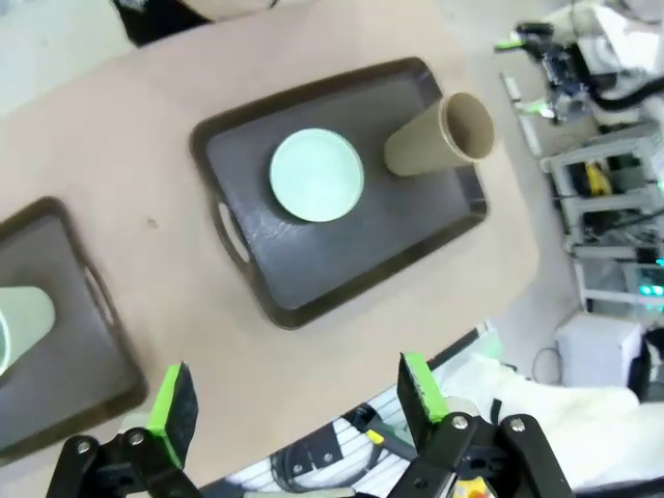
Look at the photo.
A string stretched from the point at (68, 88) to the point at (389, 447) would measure eighty-one centimetres.
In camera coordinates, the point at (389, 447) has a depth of sixty-seven centimetres.
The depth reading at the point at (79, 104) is forty centimetres.
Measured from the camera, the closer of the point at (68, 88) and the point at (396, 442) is the point at (68, 88).
